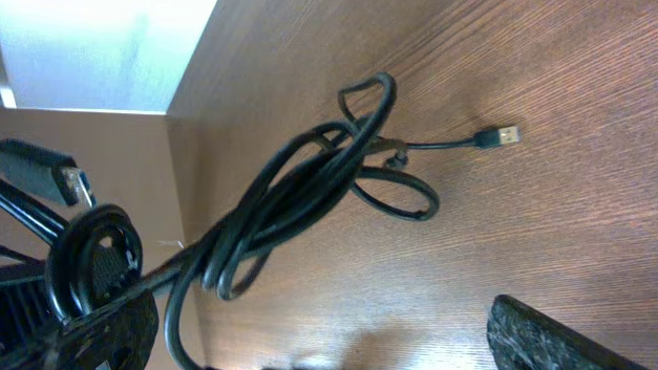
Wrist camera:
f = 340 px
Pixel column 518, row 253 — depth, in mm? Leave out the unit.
277
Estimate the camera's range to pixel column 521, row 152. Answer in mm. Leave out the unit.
270
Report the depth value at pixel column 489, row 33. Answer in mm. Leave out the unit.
282
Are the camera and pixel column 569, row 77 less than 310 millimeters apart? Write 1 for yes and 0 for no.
1
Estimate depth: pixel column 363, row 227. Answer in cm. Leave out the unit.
41.3
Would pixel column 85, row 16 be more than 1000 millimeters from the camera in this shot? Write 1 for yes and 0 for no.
0
